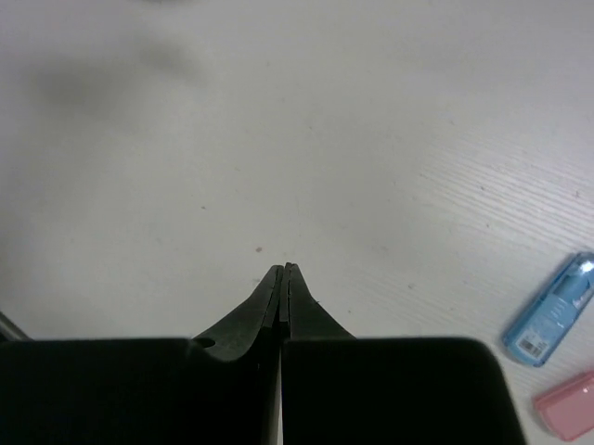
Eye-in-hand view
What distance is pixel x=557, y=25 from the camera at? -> 26.8 centimeters
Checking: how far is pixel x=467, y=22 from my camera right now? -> 28.8 centimeters
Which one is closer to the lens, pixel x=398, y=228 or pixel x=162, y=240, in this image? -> pixel x=398, y=228
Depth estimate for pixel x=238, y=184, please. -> 33.3 centimeters
